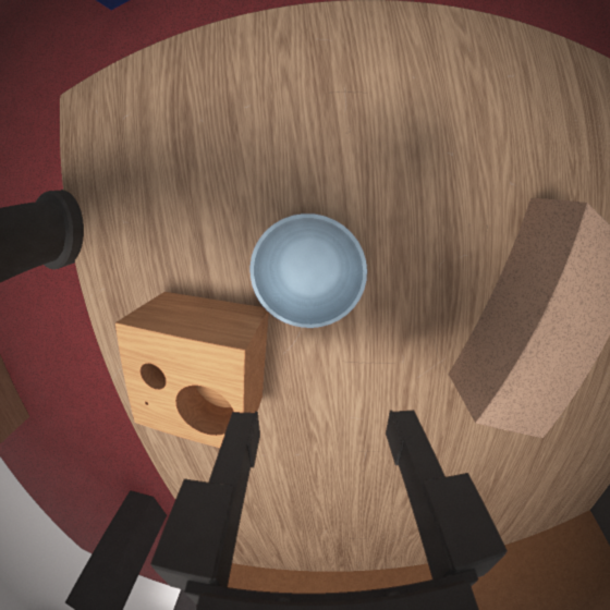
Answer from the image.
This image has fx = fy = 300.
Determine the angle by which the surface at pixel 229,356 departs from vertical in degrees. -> About 90 deg
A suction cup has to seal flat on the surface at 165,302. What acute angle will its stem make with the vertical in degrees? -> About 90 deg
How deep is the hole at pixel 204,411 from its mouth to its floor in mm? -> About 38 mm
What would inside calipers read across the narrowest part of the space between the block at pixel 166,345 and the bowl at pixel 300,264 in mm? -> About 8 mm
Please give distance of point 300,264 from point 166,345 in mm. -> About 123 mm
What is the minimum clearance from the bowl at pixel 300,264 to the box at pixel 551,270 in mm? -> About 120 mm
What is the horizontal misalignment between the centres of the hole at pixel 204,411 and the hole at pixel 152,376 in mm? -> About 49 mm
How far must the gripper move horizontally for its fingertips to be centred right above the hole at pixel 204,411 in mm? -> About 96 mm
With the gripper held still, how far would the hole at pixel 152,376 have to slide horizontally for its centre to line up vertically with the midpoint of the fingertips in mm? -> About 132 mm
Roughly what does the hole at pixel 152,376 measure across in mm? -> About 25 mm
